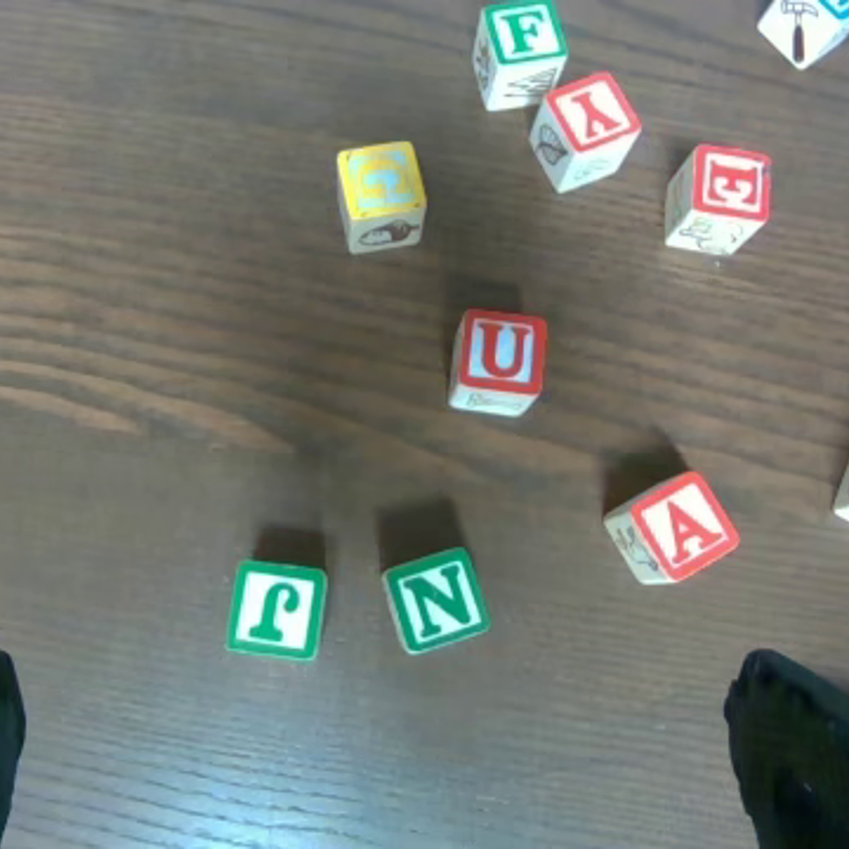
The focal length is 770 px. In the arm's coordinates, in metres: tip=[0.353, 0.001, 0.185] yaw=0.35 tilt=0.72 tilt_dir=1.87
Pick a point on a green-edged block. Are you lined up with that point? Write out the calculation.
Green-edged block: pixel (435, 593)
Spot straight below the gripper: (342, 655)
Error right in the image ~ 0.031 m
Error up in the image ~ 0.022 m
Image right, in the arm's axes = (cos(yaw), sin(yaw)) = (cos(0.35), sin(0.35)) = (0.939, 0.343)
Image up, in the arm's axes = (-sin(yaw), cos(yaw)) = (-0.343, 0.939)
Move = error right * image right + error up * image up = 0.031 * (0.939, 0.343) + 0.022 * (-0.343, 0.939) = (0.022, 0.031) m
New position = tip + move = (0.353, 0.001) + (0.022, 0.031) = (0.375, 0.032) m
Length of the move = sqrt(0.022**2 + 0.031**2) = 0.038 m
Lined up (within 0.02 m)? 0.038 >= 0.02, so no
